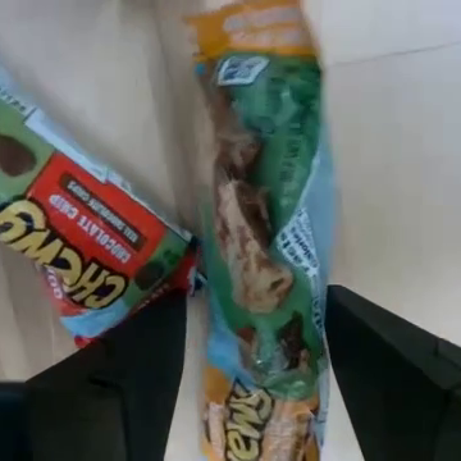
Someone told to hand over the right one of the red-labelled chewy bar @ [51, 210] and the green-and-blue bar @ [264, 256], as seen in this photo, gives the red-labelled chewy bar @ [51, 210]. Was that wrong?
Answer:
Yes.
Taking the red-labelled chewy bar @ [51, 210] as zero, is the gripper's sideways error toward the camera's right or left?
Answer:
Right.
